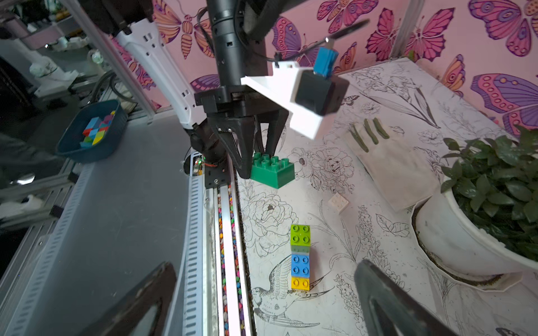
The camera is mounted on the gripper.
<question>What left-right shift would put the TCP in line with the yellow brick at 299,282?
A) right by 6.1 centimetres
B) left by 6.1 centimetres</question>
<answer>A</answer>
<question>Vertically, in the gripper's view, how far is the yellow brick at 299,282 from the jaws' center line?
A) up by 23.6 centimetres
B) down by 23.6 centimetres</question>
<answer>B</answer>
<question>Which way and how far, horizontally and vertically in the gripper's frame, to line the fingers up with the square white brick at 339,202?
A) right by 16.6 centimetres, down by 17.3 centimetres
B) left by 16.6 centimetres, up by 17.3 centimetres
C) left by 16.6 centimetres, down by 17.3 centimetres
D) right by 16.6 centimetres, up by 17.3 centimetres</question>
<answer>A</answer>
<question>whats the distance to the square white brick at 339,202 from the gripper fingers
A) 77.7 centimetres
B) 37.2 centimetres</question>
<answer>B</answer>
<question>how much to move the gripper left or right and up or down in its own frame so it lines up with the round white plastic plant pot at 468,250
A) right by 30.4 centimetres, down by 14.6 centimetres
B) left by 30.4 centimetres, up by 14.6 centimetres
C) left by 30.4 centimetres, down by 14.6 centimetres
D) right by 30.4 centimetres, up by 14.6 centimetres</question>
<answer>A</answer>
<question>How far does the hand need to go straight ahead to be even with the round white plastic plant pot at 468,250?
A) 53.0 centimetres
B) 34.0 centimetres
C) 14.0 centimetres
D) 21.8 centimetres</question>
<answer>C</answer>
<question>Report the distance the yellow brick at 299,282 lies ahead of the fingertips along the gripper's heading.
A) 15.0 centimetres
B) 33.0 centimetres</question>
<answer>A</answer>
